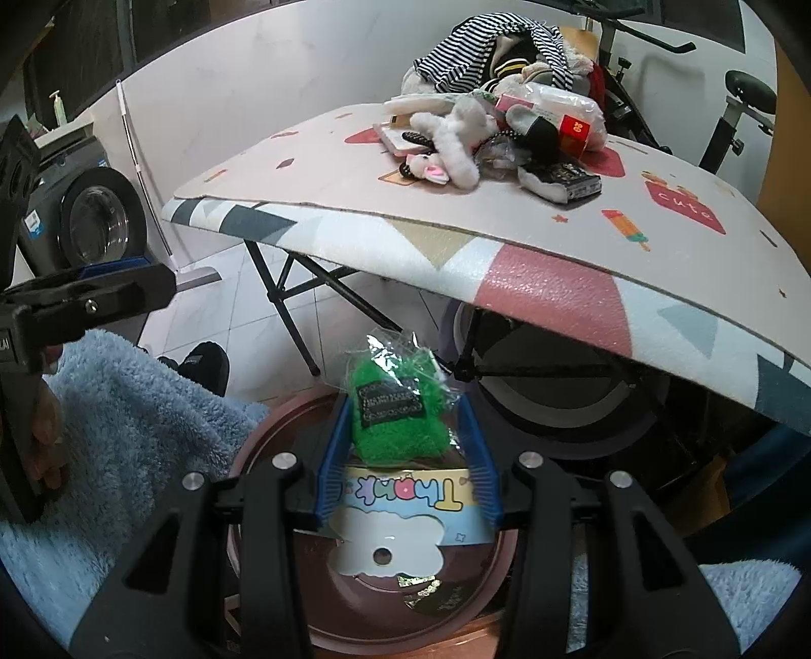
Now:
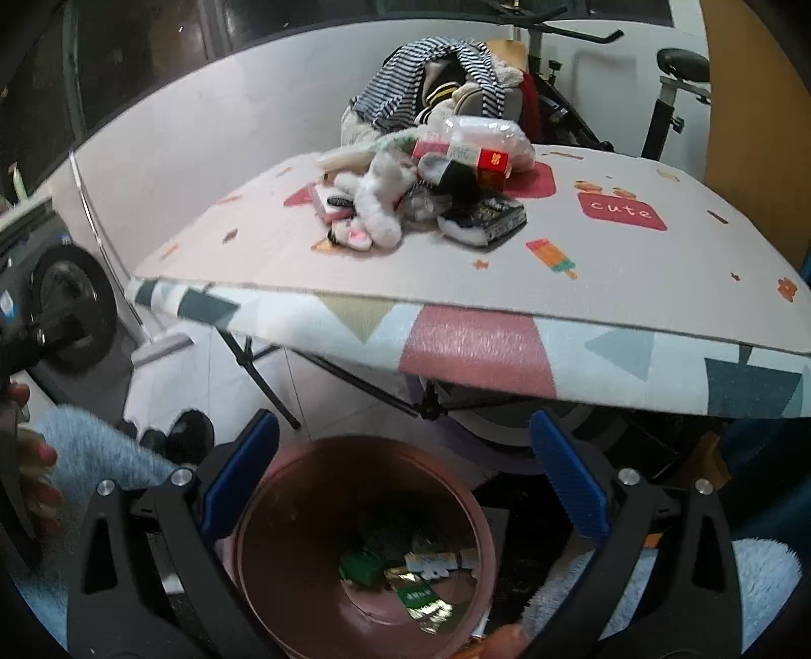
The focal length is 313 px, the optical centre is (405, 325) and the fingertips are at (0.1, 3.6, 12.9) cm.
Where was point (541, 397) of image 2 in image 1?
[615, 355]
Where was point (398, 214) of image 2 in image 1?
[477, 158]
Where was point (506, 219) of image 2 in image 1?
[585, 184]
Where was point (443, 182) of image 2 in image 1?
[530, 134]
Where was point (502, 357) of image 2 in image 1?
[583, 306]
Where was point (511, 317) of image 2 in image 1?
[591, 271]
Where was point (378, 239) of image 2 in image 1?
[457, 176]
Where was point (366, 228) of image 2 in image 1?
[444, 165]
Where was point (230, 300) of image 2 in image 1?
[285, 218]
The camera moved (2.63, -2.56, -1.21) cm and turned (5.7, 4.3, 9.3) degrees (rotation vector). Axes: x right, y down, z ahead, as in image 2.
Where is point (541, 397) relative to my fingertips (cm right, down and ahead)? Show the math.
Same point in image 1: (615, 355)
Lens distortion: too large to triangulate
Depth by eye ≈ 14.4 cm
Right of the camera ≈ 6.8 cm
Down from the camera ≈ 3.7 cm
From the fingertips = (right, down, depth) - fingertips = (6.8, 3.7, 14.4) - (0.1, 3.6, 12.9) = (6.7, 0.1, 1.5) cm
If I closed now, would that point be between the fingertips? no
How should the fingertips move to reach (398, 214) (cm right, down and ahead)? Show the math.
Same point in image 1: (477, 158)
Lens distortion: too large to triangulate
Depth by eye ≈ 25.9 cm
Right of the camera ≈ -0.6 cm
Down from the camera ≈ -9.6 cm
From the fingertips = (right, down, depth) - fingertips = (-0.6, -9.6, 25.9) - (0.1, 3.6, 12.9) = (-0.7, -13.2, 13.0) cm
If I closed now, would that point be between the fingertips? no
